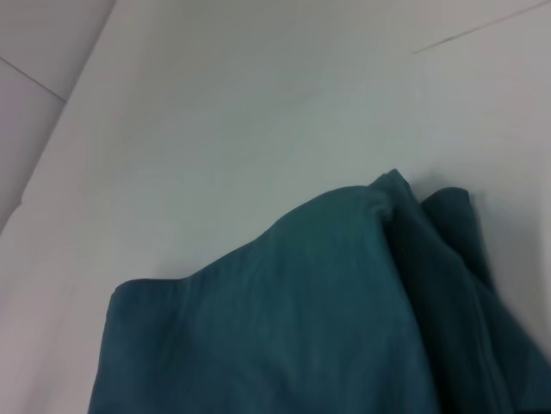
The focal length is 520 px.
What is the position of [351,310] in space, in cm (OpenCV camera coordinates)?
(3.9, 5.5, 28.3)

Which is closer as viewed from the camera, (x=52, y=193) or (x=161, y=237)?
(x=161, y=237)

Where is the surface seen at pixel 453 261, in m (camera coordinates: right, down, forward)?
(0.084, 0.025, 0.254)

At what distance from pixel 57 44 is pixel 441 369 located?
3.000 feet

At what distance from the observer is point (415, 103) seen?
336mm

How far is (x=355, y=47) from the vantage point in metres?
0.412

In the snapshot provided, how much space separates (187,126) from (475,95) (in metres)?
0.322

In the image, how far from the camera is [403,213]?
0.286m

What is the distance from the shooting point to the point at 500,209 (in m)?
0.260

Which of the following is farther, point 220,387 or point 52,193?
point 52,193

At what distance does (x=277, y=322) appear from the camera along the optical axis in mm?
312

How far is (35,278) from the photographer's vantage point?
626 millimetres

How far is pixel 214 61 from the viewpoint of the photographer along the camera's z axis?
1.907 ft

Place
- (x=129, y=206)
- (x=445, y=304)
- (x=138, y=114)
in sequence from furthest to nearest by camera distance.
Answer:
(x=138, y=114) > (x=129, y=206) > (x=445, y=304)

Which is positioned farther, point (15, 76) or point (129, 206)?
point (15, 76)

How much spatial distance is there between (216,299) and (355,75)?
0.639ft

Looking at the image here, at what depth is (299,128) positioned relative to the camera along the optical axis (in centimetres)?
41.0

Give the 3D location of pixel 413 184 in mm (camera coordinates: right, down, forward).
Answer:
(78, -15, 305)

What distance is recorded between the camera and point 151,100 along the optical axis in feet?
2.145

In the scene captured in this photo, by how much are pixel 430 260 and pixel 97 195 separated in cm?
46.6

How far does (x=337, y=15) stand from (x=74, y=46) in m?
0.669

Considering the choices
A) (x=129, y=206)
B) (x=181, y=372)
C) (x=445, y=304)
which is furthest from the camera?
(x=129, y=206)

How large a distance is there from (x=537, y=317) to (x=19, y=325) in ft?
1.813
